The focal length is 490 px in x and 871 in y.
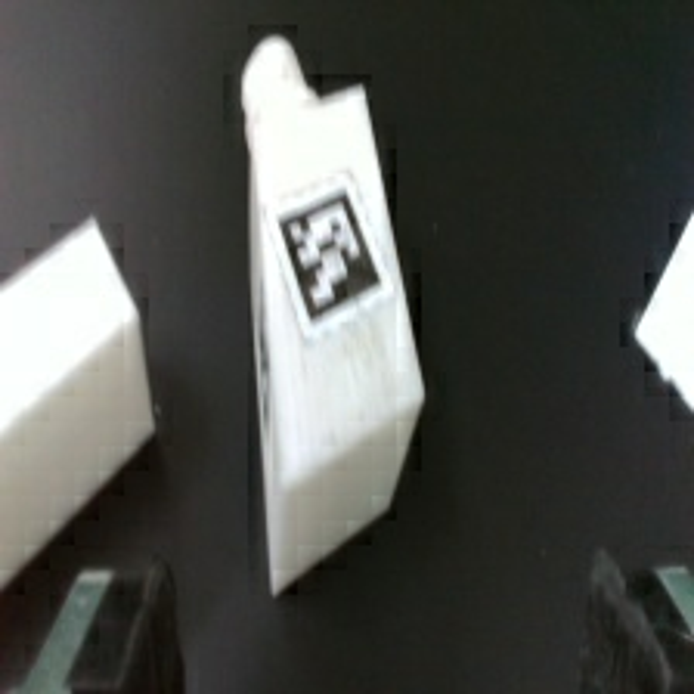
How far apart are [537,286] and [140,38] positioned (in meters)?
0.157

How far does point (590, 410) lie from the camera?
16.5 centimetres

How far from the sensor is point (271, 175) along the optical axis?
0.418 feet

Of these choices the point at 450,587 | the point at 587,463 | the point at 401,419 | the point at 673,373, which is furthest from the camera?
the point at 673,373

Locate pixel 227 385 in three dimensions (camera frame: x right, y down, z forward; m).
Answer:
(-0.036, 0.007, 0.143)

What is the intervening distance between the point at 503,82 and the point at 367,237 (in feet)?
0.409

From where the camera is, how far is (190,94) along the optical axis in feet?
0.592

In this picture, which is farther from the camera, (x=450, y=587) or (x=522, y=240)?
(x=522, y=240)

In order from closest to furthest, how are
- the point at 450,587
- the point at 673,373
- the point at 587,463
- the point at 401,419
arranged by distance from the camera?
the point at 401,419 < the point at 450,587 < the point at 587,463 < the point at 673,373

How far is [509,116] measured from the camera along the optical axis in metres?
0.213

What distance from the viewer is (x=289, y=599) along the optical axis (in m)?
0.125

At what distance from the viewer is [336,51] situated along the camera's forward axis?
8.09 inches

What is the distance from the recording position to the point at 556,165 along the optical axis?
0.678ft

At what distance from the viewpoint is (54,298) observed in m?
0.107

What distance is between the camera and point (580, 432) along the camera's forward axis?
0.161m

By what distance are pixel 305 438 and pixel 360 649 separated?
0.041 meters

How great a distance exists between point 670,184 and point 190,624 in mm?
221

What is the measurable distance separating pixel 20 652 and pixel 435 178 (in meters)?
0.153

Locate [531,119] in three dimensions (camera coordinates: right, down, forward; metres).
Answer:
(0.079, -0.055, 0.215)

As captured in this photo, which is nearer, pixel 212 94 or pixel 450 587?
pixel 450 587

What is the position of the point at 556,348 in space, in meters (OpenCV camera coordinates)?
(0.071, 0.001, 0.171)

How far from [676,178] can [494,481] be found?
0.469 feet

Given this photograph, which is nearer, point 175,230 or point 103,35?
point 175,230
